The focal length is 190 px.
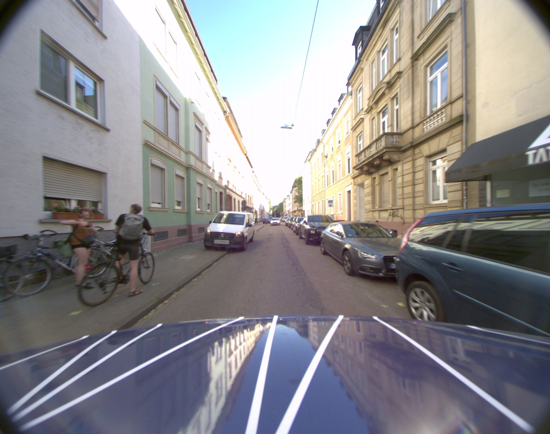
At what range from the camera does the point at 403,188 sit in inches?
374

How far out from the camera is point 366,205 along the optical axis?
13559 millimetres

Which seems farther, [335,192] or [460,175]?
[335,192]

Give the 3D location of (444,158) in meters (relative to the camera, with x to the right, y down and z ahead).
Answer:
(6.65, -2.39, 7.62)

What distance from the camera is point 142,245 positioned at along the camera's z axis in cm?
355

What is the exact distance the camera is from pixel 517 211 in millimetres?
5797

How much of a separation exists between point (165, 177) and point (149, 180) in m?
0.93

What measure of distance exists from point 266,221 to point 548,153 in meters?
43.8

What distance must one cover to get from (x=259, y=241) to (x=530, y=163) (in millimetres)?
12078

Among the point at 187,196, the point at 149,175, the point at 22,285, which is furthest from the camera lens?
the point at 187,196

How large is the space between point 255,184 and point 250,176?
33.4 feet

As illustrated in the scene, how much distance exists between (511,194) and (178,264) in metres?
10.7

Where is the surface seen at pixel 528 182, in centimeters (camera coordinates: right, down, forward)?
(759, -111, 580)

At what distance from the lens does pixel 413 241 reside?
3.07 metres

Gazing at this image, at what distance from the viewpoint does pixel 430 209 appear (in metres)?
8.03

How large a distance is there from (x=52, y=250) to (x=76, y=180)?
2377 mm

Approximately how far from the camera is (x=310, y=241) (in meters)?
10.2

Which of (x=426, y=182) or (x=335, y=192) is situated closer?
(x=426, y=182)

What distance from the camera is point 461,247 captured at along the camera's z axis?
2.16 m

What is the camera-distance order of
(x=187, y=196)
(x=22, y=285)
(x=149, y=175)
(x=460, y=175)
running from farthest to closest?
(x=187, y=196), (x=149, y=175), (x=460, y=175), (x=22, y=285)

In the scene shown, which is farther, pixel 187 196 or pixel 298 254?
pixel 187 196

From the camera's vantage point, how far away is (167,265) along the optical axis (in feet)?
21.5

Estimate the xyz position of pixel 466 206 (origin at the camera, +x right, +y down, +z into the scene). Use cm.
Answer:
(633, -43, 641)
